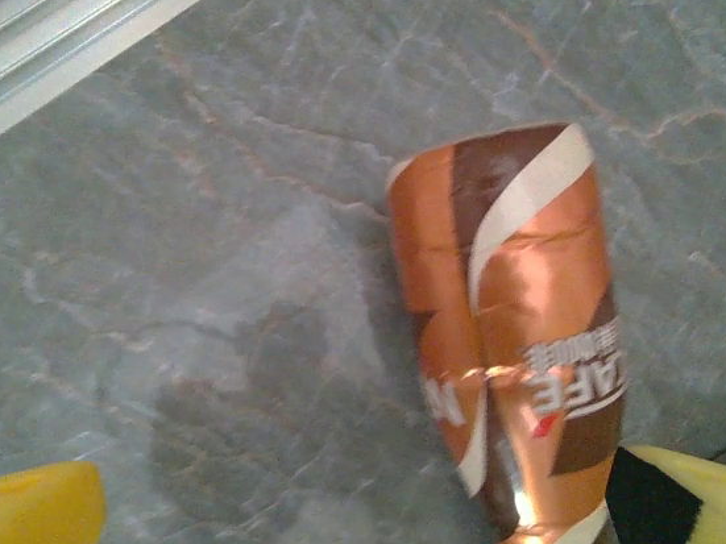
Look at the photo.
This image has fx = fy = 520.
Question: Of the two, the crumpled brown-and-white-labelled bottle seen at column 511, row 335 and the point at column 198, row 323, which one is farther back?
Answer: point at column 198, row 323

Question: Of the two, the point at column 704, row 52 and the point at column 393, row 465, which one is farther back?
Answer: point at column 704, row 52

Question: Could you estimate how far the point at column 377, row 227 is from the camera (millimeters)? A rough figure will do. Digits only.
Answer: 187

